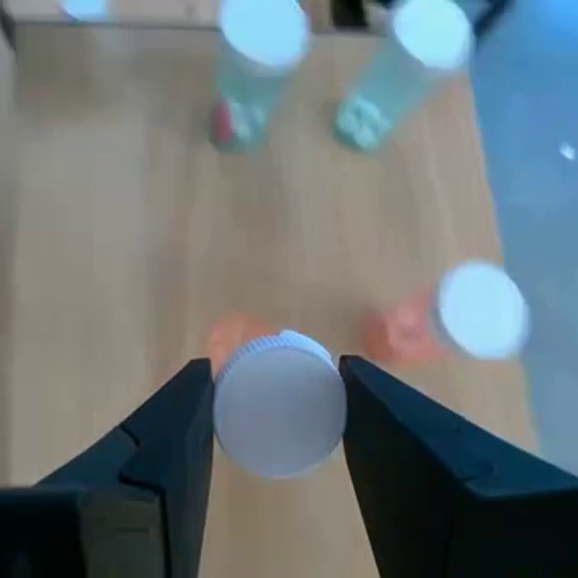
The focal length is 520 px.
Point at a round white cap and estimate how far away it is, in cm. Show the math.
Position in the image: (265, 26)
Edge pixels: (223, 35), (309, 35)
Size in the image = 309 − 223 = 86 px
Actual size ≈ 2.6 cm
Distance from the camera = focal length × actual size ÷ size in the image = 520 × 2.6 ÷ 86 = 15.7 cm
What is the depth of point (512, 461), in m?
0.063
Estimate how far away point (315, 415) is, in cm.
9.6
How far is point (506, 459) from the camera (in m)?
0.065
